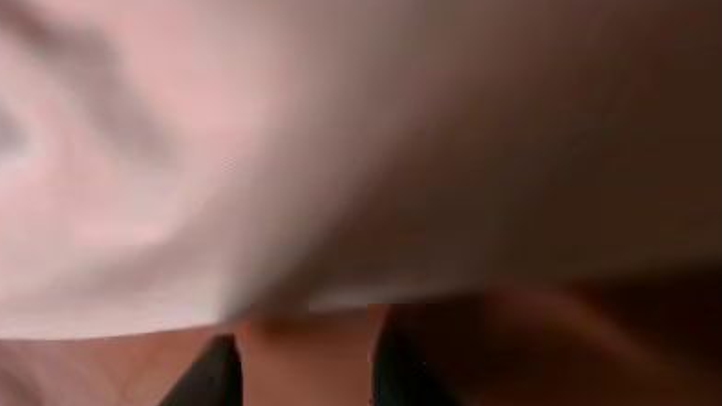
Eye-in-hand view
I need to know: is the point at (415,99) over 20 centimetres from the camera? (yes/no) no
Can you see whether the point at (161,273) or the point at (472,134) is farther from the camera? the point at (161,273)
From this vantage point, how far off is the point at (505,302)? 9.6 centimetres
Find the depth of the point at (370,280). 10.5 centimetres
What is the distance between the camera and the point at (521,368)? 10.0 centimetres
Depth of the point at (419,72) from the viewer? 8.6 centimetres
